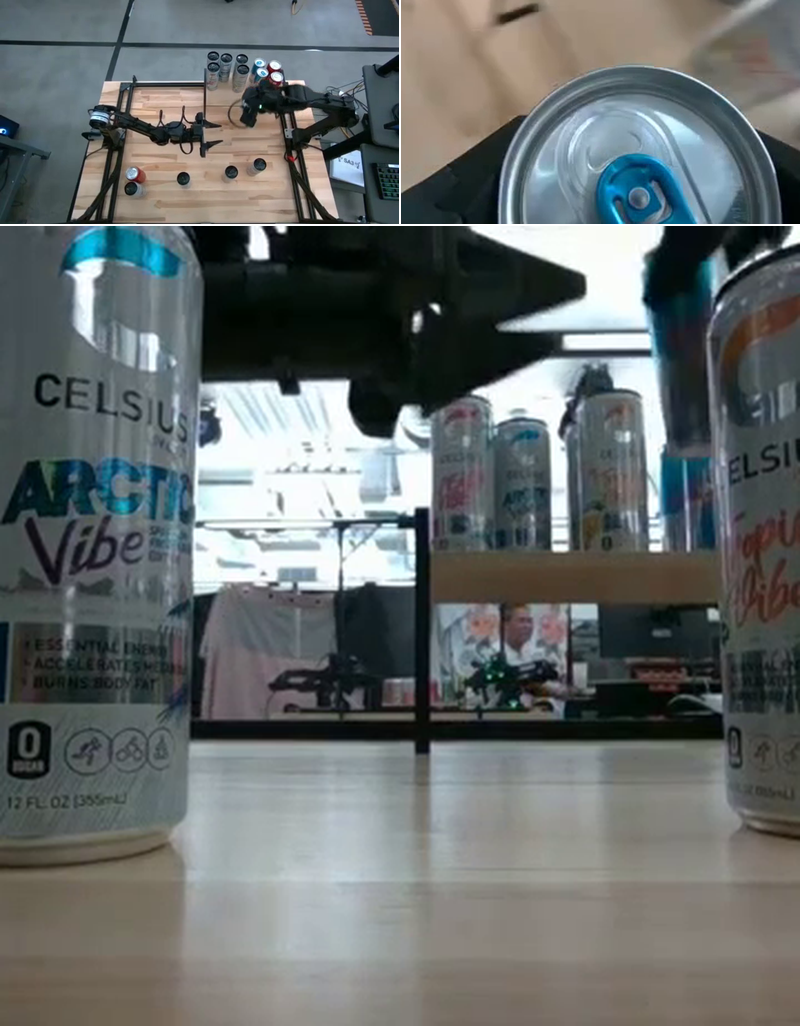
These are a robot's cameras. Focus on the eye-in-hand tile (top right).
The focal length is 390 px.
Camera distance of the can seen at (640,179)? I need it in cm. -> 7.6 cm
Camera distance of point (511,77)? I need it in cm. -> 40.7 cm
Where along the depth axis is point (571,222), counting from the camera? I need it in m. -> 0.075 m
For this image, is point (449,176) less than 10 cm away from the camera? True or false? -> true
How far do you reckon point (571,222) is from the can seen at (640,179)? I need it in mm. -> 15 mm
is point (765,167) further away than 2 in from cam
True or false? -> true
